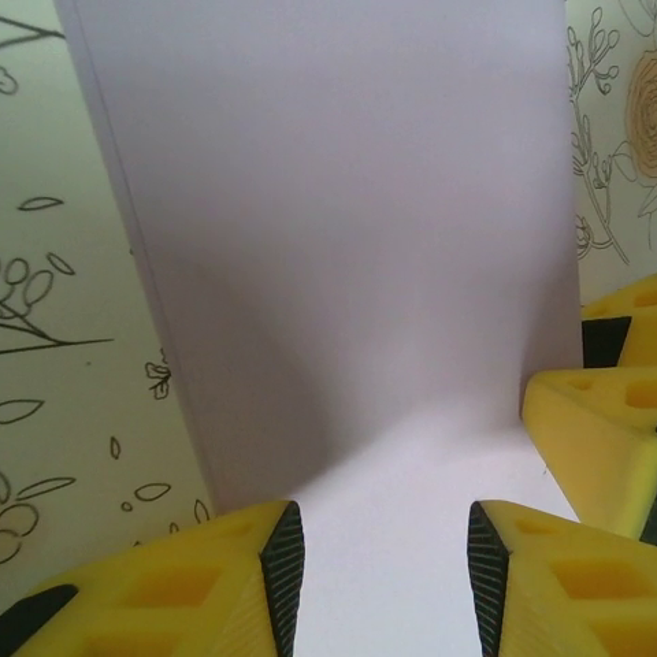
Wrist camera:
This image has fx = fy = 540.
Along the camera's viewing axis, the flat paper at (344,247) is 9.9 cm out.
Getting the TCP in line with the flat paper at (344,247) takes 0.8 cm to the left and 4.2 cm up.
